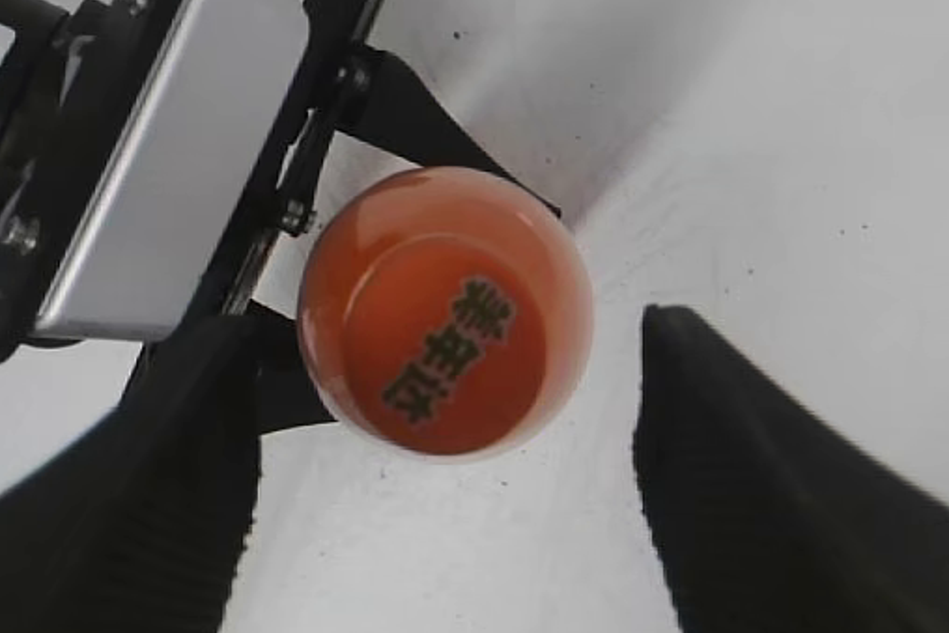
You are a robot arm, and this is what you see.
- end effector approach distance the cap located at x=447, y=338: 0.020 meters
